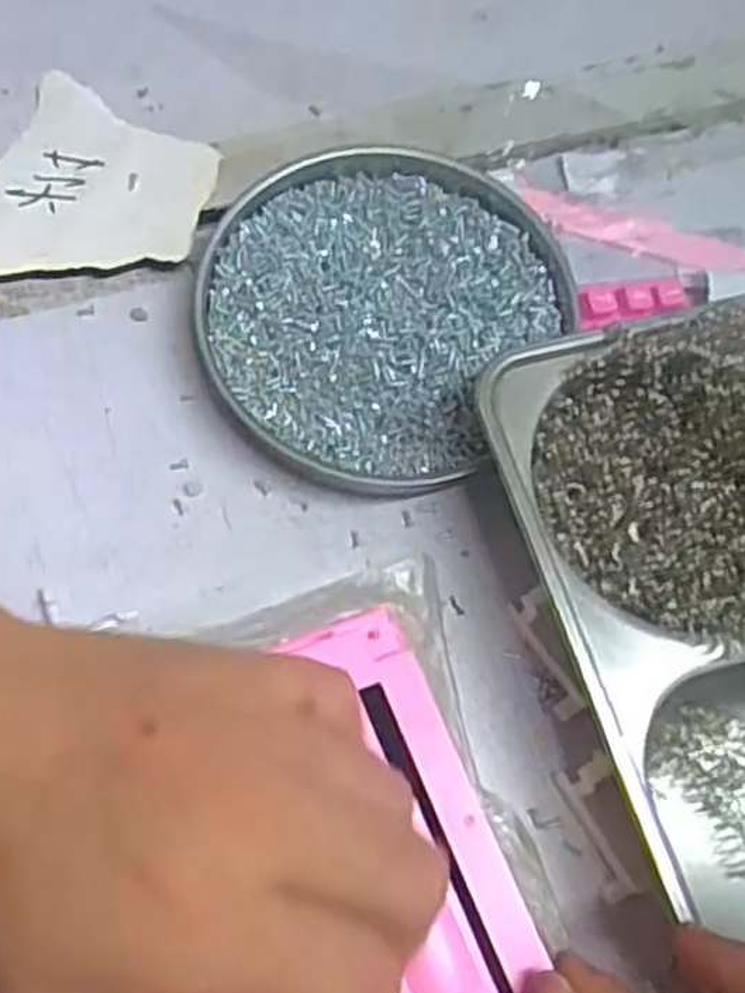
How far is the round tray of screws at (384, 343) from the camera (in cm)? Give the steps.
Edge pixels: (189, 322), (578, 322)
True span ≈ 14.6 cm
Span in pixels = 578 - 189 = 389 px
Focal length ≈ 940 px
Distance from the camera = focal length × true span / span in pixels = 940 × 14.6 / 389 = 35.3 cm
